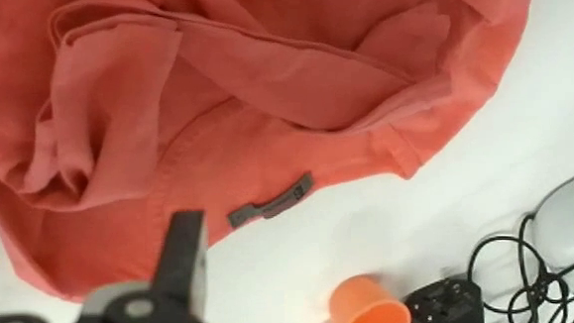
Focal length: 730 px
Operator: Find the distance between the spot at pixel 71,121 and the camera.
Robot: I'd estimate 13.6in.
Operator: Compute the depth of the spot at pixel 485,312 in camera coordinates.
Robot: Looks like 26.6in.
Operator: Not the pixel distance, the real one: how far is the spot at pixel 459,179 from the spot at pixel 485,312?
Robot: That's roughly 6.4in.
